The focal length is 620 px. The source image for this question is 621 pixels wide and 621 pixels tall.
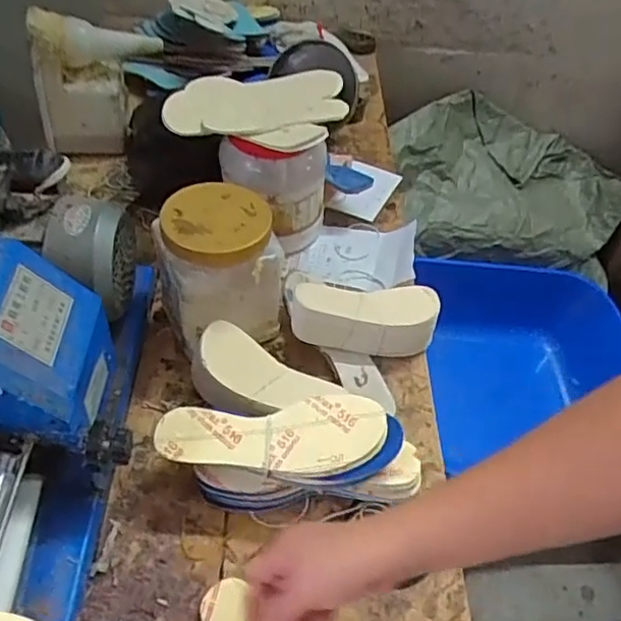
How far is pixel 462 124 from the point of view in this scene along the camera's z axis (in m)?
1.494

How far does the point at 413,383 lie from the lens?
2.461ft

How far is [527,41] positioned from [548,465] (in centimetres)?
129.1

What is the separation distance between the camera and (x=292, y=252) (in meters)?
0.875

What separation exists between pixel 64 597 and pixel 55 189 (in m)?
0.404

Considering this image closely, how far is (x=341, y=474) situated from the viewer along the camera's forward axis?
58.5cm

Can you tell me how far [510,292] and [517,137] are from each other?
407 mm

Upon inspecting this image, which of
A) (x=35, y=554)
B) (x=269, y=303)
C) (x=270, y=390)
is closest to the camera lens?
(x=35, y=554)

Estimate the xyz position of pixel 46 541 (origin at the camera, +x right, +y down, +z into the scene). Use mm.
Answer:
(-235, 205, 551)

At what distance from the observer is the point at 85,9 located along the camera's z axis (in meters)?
1.225

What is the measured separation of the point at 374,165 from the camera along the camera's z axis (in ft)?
3.442

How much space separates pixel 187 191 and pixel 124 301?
0.468 feet

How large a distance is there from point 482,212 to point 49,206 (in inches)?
42.05

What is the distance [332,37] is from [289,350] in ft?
2.727

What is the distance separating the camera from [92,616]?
55.4cm

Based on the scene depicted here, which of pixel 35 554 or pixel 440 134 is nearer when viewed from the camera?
pixel 35 554

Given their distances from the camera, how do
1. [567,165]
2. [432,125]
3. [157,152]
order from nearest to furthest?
[157,152], [432,125], [567,165]

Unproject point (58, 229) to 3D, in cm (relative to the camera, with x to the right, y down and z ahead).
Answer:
(-25.7, -8.2, 63.1)

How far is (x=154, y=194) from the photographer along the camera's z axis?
954 millimetres

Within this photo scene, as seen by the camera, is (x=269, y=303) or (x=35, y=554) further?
(x=269, y=303)

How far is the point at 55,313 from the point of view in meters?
0.552

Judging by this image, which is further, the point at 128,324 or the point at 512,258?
the point at 512,258

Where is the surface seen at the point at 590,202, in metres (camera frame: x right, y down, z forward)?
(0.703, -0.272, 1.554)
